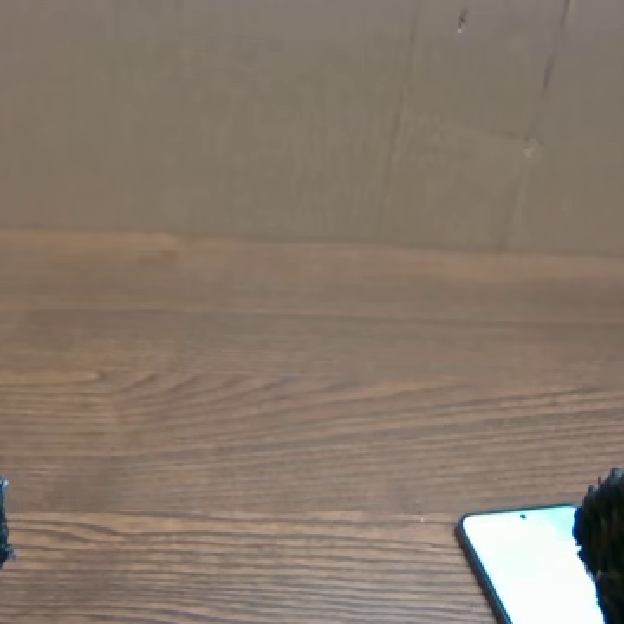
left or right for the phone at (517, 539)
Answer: Looks like right.
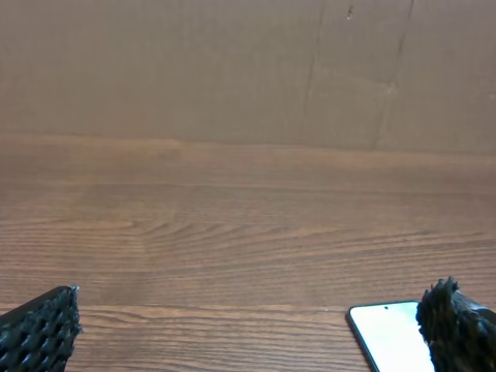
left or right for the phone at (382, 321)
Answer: Looks like right.
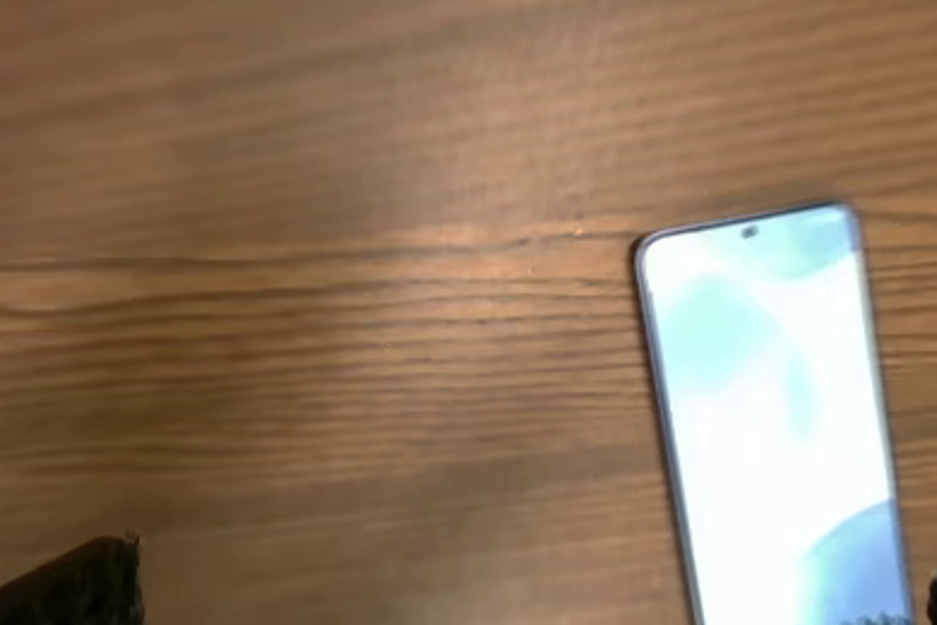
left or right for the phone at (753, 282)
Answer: Looks like right.
